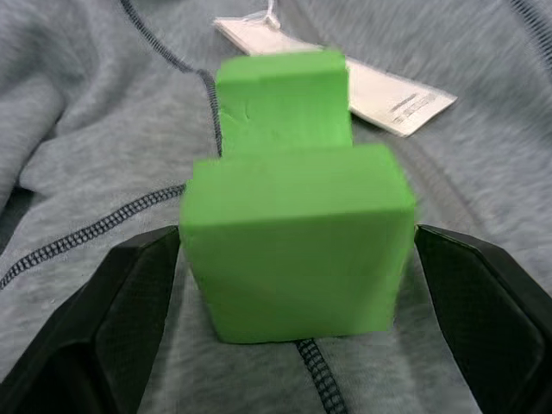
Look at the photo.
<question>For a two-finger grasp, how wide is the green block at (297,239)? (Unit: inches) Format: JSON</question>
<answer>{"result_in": 1.9}</answer>
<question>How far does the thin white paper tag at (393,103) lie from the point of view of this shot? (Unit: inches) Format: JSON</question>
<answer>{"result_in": 6.0}</answer>
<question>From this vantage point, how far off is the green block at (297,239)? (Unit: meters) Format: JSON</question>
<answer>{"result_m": 0.071}</answer>
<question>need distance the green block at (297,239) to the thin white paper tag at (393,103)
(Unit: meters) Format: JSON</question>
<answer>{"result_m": 0.108}</answer>
